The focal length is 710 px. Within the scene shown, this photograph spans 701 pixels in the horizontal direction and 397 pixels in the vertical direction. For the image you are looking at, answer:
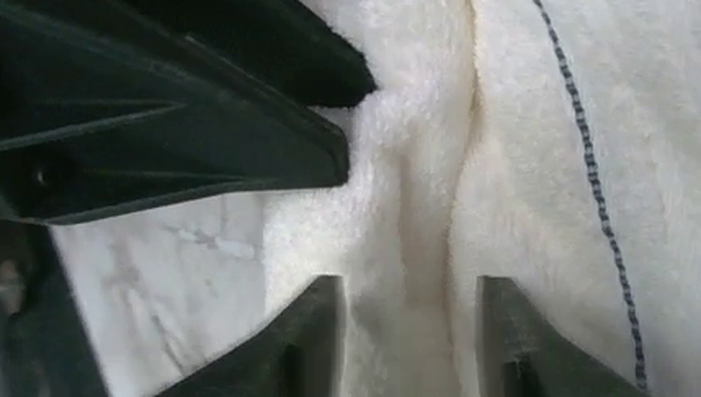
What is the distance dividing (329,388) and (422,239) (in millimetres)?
49

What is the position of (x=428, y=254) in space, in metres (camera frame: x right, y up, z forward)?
(0.019, -0.014, 0.172)

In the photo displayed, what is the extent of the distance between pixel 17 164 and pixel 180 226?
124 millimetres

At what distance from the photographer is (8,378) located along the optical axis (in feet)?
1.528

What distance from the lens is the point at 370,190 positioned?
16.2cm

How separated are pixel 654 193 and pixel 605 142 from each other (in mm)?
16

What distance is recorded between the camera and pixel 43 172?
0.178 meters

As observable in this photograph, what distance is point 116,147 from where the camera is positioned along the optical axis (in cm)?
17.2

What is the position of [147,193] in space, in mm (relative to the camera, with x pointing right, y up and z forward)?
(-46, 1, 173)

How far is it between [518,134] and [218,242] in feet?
0.478

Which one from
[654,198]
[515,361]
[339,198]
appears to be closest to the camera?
[515,361]

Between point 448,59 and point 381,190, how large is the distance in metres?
0.034

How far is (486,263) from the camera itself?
0.169 m

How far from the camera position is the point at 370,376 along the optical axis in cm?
15.7

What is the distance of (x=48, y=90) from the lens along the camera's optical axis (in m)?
0.164

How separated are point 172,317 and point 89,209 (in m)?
0.140

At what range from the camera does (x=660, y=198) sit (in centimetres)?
14.3

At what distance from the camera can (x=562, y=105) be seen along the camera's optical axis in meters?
0.157

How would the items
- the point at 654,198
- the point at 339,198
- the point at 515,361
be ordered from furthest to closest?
1. the point at 339,198
2. the point at 654,198
3. the point at 515,361

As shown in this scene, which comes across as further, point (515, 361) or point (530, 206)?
point (530, 206)

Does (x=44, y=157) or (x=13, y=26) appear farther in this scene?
(x=44, y=157)

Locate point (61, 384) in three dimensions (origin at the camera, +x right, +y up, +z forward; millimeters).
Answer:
(-155, -101, 405)
